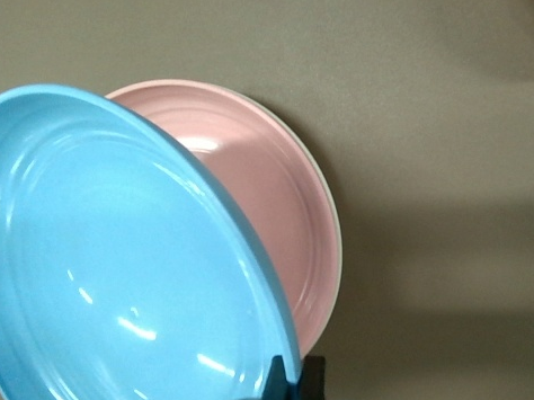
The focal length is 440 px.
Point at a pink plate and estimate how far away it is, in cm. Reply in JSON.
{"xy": [242, 143], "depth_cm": 26.1}
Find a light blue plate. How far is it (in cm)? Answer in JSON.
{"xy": [127, 304], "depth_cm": 19.1}
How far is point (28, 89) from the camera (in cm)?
14.7
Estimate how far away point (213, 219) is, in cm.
14.9
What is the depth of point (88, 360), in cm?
20.0
